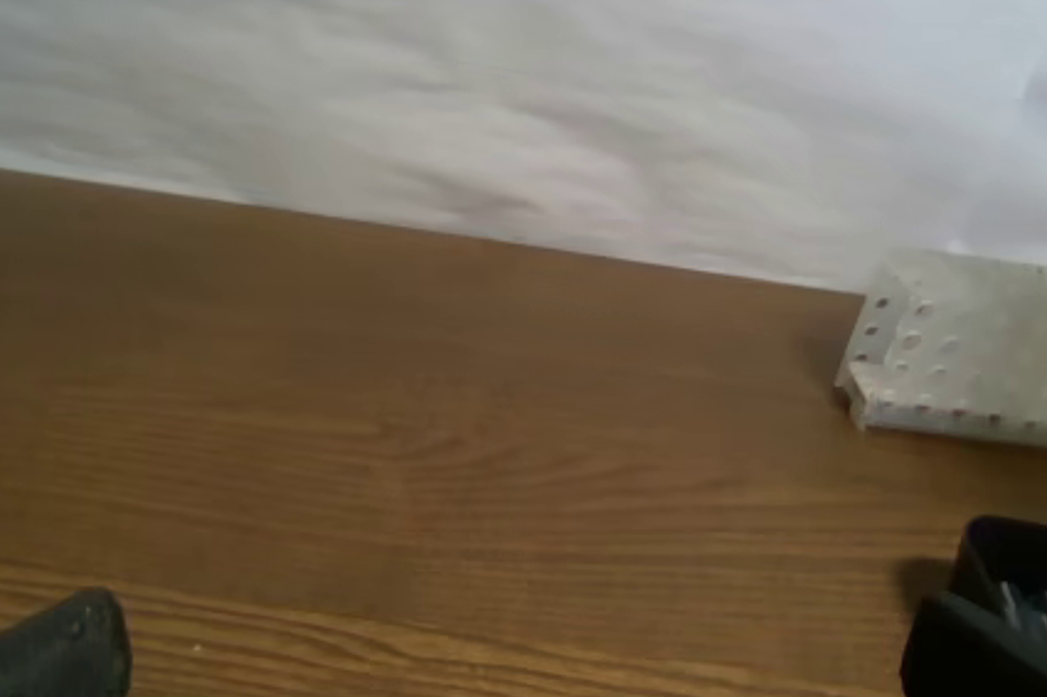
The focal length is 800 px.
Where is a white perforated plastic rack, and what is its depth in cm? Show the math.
Position in the image: (1001, 353)
Edges: (1022, 442), (1044, 268)
Size in pixels = √((1044 − 1022)² + (442 − 268)²) = 175 px
Actual size ≈ 10.1 cm
Depth = focal length × actual size / size in pixels = 800 × 10.1 / 175 = 46.2 cm
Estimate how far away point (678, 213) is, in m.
0.61
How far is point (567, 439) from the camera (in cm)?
41.8
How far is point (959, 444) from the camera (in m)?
0.46
